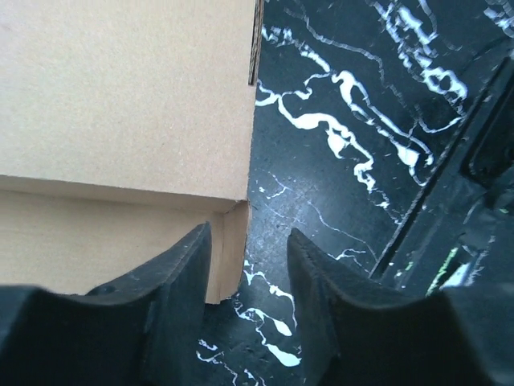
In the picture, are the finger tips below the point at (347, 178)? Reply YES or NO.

YES

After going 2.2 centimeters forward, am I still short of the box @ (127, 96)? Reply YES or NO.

YES

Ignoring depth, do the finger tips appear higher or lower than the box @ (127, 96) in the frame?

lower

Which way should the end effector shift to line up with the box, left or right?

left

